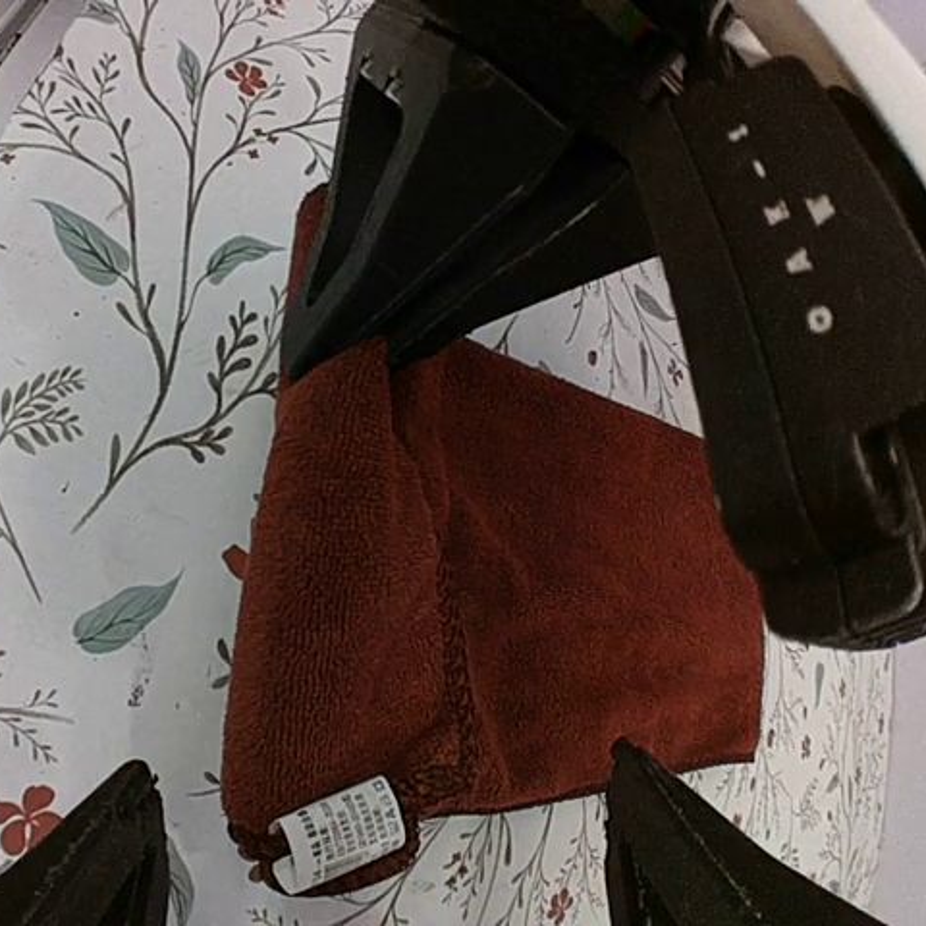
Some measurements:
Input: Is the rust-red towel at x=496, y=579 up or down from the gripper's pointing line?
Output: It's down.
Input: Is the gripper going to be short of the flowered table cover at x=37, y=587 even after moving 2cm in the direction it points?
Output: yes
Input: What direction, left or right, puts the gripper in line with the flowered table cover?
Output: Easy: left.
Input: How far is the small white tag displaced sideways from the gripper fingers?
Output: I'd say 0.7cm to the left.
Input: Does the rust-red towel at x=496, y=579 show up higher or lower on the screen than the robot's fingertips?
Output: In the photo, the rust-red towel at x=496, y=579 appears higher than the robot's fingertips.
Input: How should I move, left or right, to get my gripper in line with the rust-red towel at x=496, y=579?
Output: My answer: right.
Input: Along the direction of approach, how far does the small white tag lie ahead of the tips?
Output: 0.6cm.
